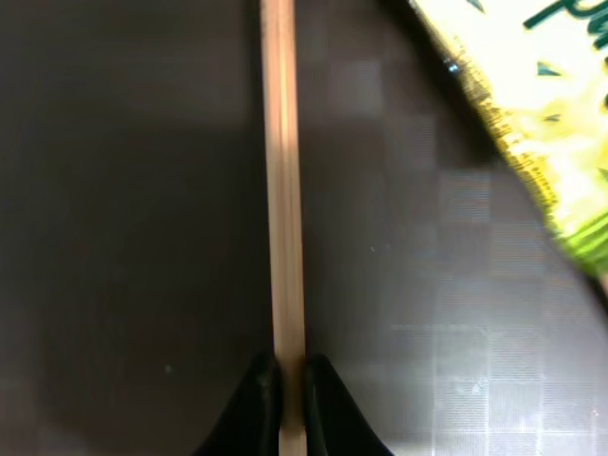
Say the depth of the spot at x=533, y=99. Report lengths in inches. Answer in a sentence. The camera is 3.0 inches from the spot at x=533, y=99.
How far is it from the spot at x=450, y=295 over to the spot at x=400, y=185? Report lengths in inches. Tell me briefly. Somewhere around 1.1 inches.
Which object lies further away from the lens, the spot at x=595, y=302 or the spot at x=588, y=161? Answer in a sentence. That's the spot at x=595, y=302.
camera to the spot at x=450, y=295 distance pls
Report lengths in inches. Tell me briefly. Depth: 3.9 inches.
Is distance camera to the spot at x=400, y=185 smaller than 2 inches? No
